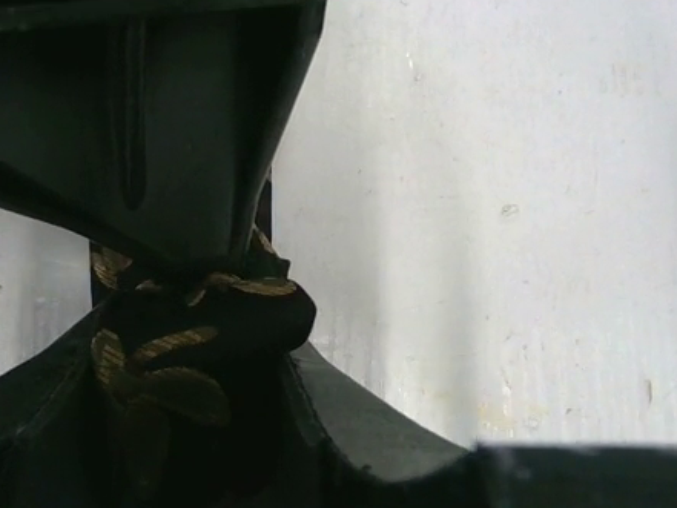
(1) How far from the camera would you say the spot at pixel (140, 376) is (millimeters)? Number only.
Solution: 107
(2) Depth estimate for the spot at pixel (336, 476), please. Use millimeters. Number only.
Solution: 61
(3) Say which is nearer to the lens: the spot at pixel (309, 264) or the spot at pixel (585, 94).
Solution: spot at pixel (309, 264)
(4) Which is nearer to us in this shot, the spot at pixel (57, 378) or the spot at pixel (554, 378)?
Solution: spot at pixel (57, 378)
